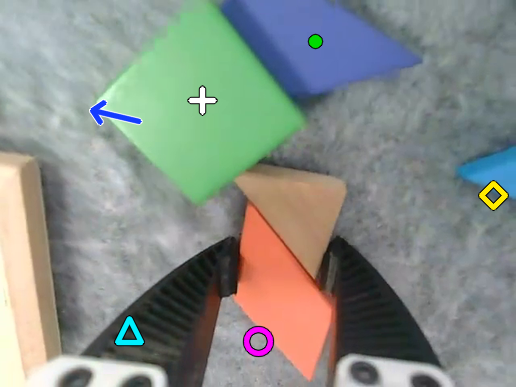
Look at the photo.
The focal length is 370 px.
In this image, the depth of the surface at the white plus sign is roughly 3 in.
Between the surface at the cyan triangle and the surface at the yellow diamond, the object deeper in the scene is the surface at the yellow diamond.
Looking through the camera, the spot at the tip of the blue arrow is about 4 in away.
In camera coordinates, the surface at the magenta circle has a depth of 5 in.
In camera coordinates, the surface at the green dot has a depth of 3 in.
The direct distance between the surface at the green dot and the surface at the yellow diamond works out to 3 in.
